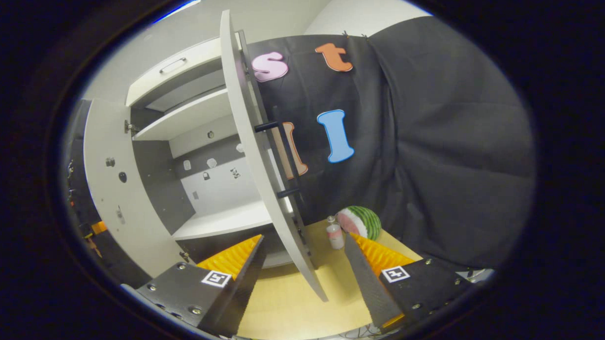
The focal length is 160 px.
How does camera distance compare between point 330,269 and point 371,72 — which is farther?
point 371,72

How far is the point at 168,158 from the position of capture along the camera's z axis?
1.707 feet

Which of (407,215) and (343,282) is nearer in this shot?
(343,282)

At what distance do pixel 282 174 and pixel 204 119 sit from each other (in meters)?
0.425

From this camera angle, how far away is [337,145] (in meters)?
0.766

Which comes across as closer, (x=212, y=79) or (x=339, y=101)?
(x=212, y=79)

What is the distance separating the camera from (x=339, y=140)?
2.506ft

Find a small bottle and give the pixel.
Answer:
[335, 236]

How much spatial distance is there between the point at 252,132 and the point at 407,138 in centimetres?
90.5

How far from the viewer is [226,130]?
582 mm

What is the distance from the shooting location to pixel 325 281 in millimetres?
454

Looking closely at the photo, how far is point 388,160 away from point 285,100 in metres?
0.700

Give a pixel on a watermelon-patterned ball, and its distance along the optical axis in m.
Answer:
(362, 221), 0.584 m

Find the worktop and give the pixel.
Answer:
[291,301]

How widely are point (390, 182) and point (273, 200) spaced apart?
0.948m

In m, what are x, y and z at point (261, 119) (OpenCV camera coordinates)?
(-0.103, -0.145, 0.369)

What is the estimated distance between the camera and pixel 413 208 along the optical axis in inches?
32.79

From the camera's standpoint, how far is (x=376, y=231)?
561 millimetres

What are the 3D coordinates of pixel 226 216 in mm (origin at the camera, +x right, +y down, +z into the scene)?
(-300, 208, 545)

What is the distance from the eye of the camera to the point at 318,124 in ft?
2.401
